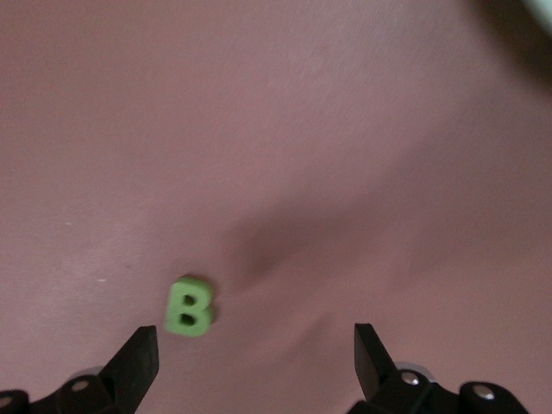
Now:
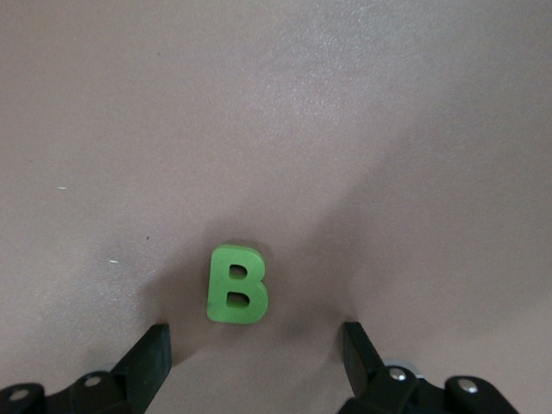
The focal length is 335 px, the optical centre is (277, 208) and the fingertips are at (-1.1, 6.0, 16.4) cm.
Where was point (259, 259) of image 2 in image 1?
[206, 292]
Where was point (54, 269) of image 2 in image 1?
[58, 280]
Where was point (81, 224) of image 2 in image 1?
[79, 251]
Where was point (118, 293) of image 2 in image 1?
[104, 303]
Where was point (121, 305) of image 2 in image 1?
[105, 312]
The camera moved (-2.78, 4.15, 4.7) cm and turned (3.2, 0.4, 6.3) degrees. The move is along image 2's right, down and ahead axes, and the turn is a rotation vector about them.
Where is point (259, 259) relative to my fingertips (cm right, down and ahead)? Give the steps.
Same point in image 1: (206, 292)
Lens distortion: small
Without the rotation = (206, 292) rotated by (-3.2, -0.4, -6.3) degrees = (213, 320)
Shift in y = 320 - 259 = 61 px
Pixels from centre = 320 - 208 = 112 px
Depth = (focal length × move down - pixels from centre × move ahead) / shift = (335 × 4.15 - 112 × 4.7) / 61 = (1390.25 - 526.4) / 61 = 863.85 / 61 = 14.2 cm
Right of the camera = (x - centre x) × depth / focal length = (259 - 277) × 14.2 / 335 = -0.8 cm
Down from the camera = (y - centre y) × depth / focal length = (259 - 208) × 14.2 / 335 = 2.2 cm
From the fingertips = (right, down, depth) - fingertips = (-0.8, 2.2, 14.2) - (-1.1, 6.0, 16.4) = (0.3, -3.8, -2.2) cm
Between the fingers? no
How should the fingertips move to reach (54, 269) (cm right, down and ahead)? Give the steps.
Same point in image 1: (58, 280)
Lens distortion: small
Without the rotation = (58, 280) rotated by (-3.2, -0.4, -6.3) degrees = (62, 325)
Shift in y = 325 - 269 = 56 px
Pixels from centre = 325 - 208 = 117 px
Depth = (focal length × move down - pixels from centre × move ahead) / shift = (335 × 4.15 - 117 × 4.7) / 56 = (1390.25 - 549.9) / 56 = 840.35 / 56 = 15.0 cm
Right of the camera = (x - centre x) × depth / focal length = (54 - 277) × 15.0 / 335 = -10.0 cm
Down from the camera = (y - centre y) × depth / focal length = (269 - 208) × 15.0 / 335 = 2.7 cm
From the fingertips = (right, down, depth) - fingertips = (-10.0, 2.7, 15.0) - (-1.1, 6.0, 16.4) = (-8.9, -3.3, -1.4) cm
Between the fingers? no
